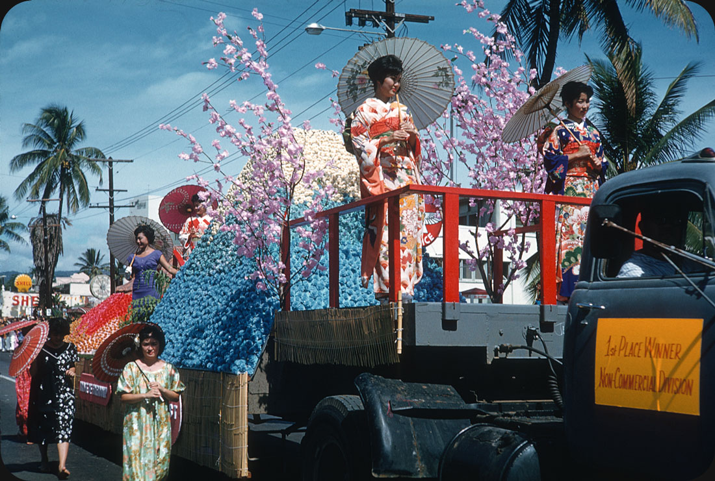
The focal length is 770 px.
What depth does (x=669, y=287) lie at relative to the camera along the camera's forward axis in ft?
11.0

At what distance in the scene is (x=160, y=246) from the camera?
44.9ft

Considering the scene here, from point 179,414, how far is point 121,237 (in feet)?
20.7

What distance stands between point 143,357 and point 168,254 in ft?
23.2

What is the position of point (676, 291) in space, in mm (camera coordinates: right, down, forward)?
(1371, 218, 3314)

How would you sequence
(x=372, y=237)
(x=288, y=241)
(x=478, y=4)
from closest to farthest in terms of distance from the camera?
(x=372, y=237)
(x=288, y=241)
(x=478, y=4)

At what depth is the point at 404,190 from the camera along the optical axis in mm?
5039

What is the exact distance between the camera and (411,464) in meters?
4.50

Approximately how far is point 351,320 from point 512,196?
4.52 ft

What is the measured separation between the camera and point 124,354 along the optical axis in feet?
26.3

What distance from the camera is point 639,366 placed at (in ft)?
11.0

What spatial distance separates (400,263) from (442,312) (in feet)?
3.53

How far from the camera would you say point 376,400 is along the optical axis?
15.2ft

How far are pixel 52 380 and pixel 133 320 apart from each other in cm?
199

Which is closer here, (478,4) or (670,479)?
(670,479)

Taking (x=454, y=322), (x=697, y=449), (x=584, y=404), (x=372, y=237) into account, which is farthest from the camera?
(x=372, y=237)

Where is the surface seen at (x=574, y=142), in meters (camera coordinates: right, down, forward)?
(1.84, -0.83, 6.55)

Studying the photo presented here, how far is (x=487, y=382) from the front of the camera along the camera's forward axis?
210 inches

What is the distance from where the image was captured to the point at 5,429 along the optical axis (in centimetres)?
1365

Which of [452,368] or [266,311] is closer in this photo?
[452,368]

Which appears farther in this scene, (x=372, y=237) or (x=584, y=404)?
(x=372, y=237)

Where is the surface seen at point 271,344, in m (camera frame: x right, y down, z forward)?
(-0.75, 0.90, 6.70)

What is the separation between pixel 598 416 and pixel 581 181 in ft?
10.9
